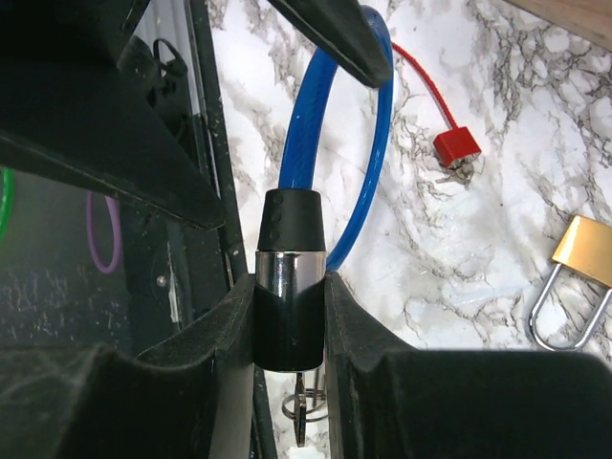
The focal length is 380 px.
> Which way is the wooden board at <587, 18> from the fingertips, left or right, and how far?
right: 27.3cm
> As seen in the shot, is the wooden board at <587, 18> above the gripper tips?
yes
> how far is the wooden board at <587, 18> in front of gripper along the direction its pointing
around 29.9cm
